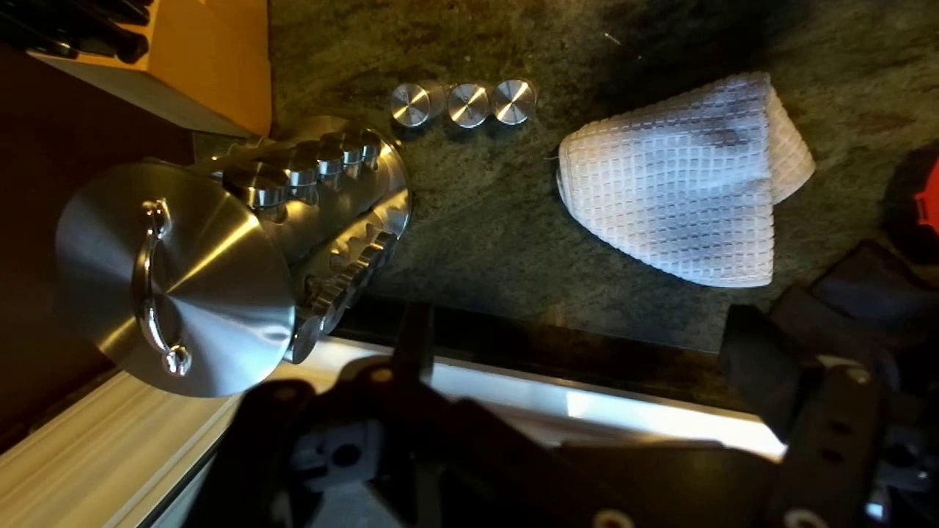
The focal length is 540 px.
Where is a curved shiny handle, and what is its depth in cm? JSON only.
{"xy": [177, 360], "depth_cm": 39.4}
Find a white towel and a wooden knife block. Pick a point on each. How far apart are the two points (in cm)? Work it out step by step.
White towel: pixel (679, 169), depth ≈ 57.3 cm
Wooden knife block: pixel (196, 81), depth ≈ 52.3 cm
Difference across the image ≈ 49.4 cm
Depth difference = 57.3 − 52.3 = 5.0 cm
Distance = √(difference across the image² + depth difference²) = √(49.4² + 5.0²) = 49.7 cm
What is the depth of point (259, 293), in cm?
37.8
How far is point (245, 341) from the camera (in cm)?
39.2
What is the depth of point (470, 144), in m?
0.66
